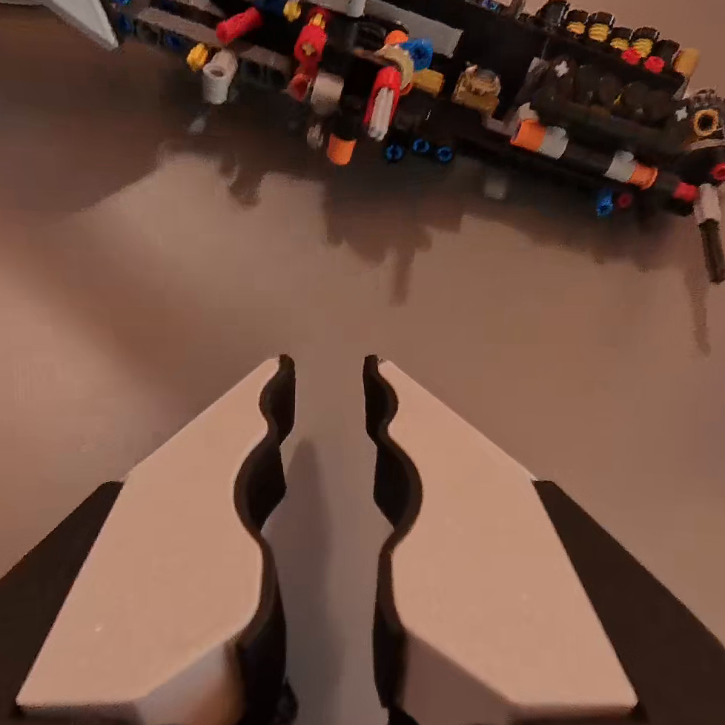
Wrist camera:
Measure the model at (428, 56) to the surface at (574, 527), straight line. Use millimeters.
Looks like 149 mm.
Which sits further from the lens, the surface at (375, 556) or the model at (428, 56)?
the model at (428, 56)
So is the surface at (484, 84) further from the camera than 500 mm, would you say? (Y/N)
N.
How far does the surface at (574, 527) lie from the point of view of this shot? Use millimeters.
It's roughly 86 mm from the lens.
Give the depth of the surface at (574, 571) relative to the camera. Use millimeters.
It's 78 mm away.
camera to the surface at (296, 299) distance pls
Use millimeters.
Approximately 188 mm.
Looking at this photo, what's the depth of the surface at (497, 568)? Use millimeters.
Somewhere near 78 mm.
